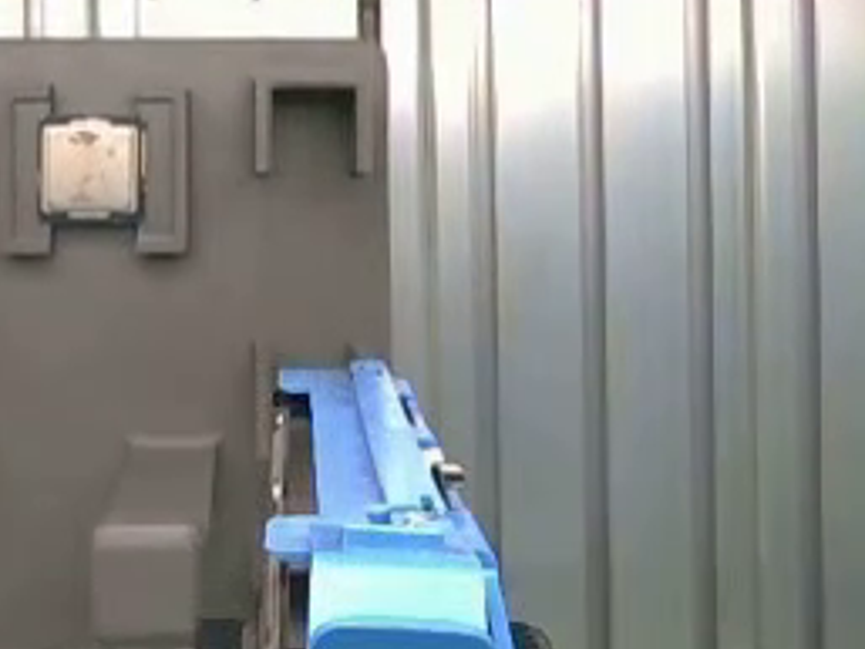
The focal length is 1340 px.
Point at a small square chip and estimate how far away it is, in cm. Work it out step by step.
Position in the image: (95, 166)
Edges: (90, 119), (90, 223)
Span in pixels = 223 - 119 = 104 px
Actual span ≈ 3.6 cm
Distance = focal length · actual span / span in pixels = 1340 · 3.6 / 104 = 46.4 cm
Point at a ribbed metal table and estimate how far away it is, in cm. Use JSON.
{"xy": [853, 344], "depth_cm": 48.5}
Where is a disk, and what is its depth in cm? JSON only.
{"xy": [368, 479], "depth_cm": 16.8}
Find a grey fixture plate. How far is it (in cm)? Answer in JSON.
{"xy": [5, 492], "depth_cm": 46.7}
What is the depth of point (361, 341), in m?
0.469
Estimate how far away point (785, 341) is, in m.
0.484
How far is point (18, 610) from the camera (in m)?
0.469
